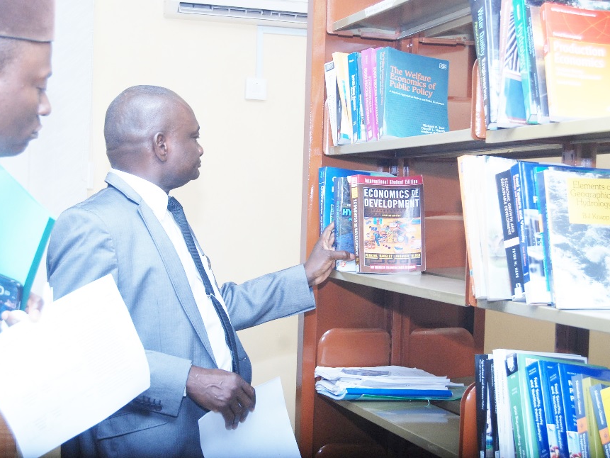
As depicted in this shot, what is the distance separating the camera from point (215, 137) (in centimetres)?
304

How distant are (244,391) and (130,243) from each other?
1.54ft

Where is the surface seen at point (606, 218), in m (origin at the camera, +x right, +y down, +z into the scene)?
(0.56, -0.02, 1.17)

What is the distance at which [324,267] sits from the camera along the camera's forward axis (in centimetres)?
189

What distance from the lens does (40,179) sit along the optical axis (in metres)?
2.32

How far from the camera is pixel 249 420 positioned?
5.42ft

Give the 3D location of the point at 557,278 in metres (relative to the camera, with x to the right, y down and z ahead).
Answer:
(0.45, 0.09, 1.13)

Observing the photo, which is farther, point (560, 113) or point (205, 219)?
point (205, 219)

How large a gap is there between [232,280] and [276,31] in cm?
124

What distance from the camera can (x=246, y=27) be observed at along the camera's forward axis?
303 centimetres

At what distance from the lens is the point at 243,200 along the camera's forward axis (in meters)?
3.10

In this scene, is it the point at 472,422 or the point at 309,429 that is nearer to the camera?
the point at 472,422

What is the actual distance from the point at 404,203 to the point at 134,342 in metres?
0.86

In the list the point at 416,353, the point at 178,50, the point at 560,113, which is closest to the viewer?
the point at 560,113

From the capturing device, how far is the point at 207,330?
1721 millimetres

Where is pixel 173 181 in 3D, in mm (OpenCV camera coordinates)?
(-381, -136, 1808)

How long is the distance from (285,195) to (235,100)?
528 millimetres

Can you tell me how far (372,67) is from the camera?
69.1 inches

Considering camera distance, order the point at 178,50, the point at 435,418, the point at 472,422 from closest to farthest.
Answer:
the point at 472,422 < the point at 435,418 < the point at 178,50

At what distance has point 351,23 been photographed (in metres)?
1.83

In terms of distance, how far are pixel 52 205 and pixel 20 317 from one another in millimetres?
1111

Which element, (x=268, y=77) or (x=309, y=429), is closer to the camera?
(x=309, y=429)

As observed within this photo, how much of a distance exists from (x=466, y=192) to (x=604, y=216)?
0.26 m
